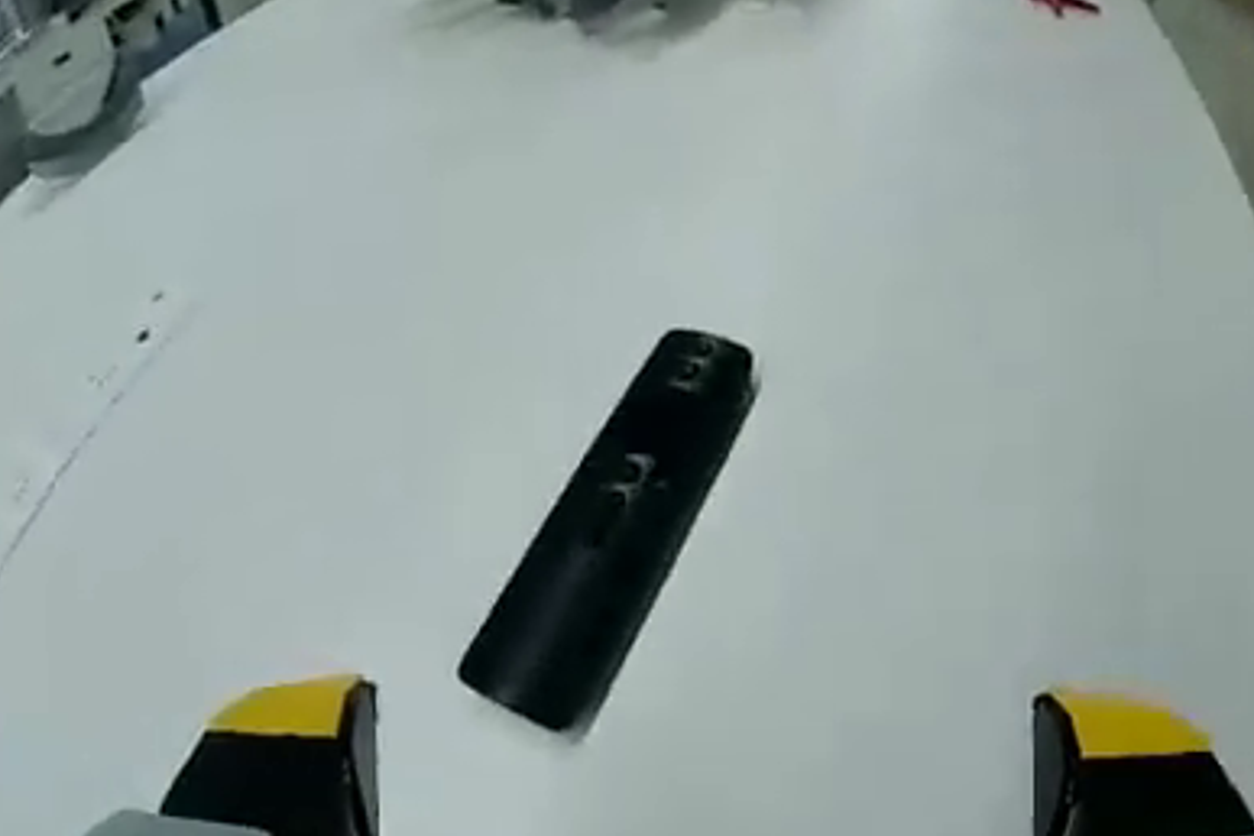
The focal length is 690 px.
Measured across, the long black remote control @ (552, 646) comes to 1.6 inches.
